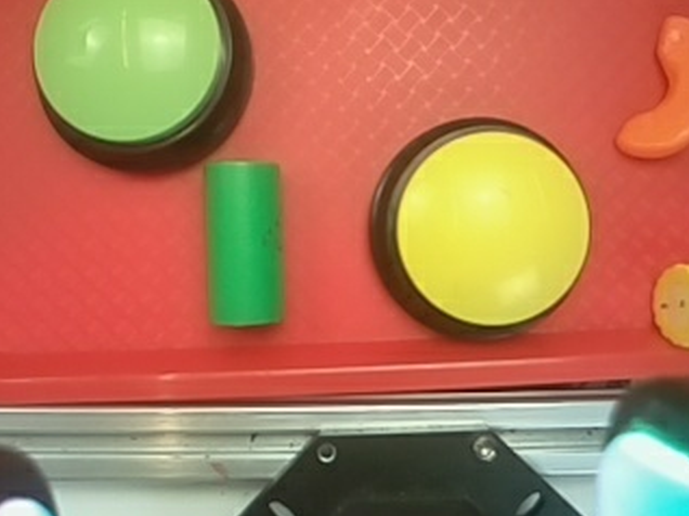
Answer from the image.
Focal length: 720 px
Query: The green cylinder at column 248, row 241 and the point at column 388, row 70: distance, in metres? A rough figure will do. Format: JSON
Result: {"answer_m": 0.09}
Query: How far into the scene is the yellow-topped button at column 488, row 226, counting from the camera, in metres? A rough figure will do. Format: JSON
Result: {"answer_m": 0.26}
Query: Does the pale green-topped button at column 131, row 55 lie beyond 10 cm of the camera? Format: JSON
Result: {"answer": true}
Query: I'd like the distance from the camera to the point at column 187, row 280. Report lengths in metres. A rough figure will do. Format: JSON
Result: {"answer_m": 0.29}
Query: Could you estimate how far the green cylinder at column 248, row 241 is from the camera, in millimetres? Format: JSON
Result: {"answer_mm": 273}
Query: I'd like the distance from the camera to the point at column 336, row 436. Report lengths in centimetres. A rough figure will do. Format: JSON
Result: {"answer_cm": 28}
